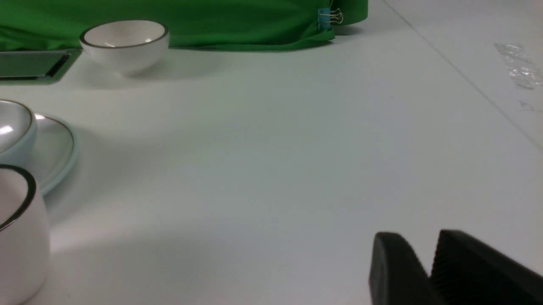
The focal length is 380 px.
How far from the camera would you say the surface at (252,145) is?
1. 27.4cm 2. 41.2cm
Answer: 2. 41.2cm
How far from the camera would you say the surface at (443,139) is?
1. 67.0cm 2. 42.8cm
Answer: 2. 42.8cm
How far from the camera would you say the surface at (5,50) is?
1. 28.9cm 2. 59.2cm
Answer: 2. 59.2cm
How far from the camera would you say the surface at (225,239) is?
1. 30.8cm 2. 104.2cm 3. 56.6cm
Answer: 1. 30.8cm
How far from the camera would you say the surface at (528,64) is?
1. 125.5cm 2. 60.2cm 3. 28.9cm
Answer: 2. 60.2cm
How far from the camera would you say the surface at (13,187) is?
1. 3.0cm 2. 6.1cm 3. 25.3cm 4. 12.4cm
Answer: 3. 25.3cm
